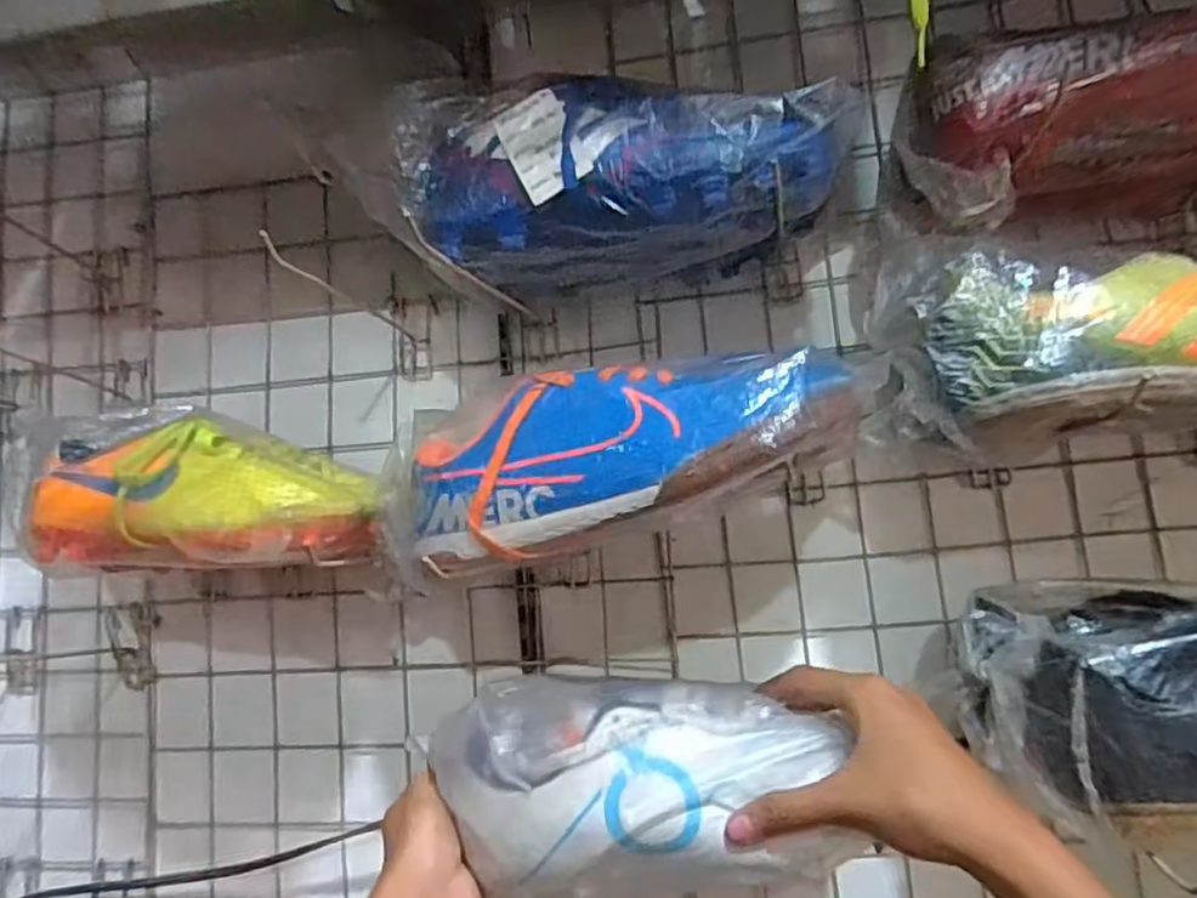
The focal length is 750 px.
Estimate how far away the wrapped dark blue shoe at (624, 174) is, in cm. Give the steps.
Edges: (398, 197), (845, 162)
True size parallel to the image plane ≈ 28.1 cm
Apparent size = √((845 − 398)² + (197 − 162)²) = 448 px
Depth = focal length × true size ÷ apparent size = 750 × 28.1 ÷ 448 = 47.0 cm
